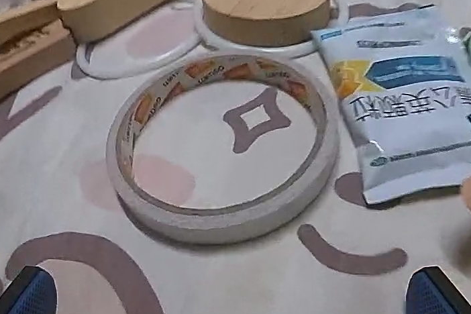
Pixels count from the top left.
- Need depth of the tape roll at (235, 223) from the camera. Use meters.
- About 0.129 meters.
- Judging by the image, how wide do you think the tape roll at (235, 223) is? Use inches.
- About 3.4 inches.
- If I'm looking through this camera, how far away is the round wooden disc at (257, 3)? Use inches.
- About 7.5 inches.
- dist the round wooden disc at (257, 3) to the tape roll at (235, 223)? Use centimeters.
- About 11.2 centimeters.
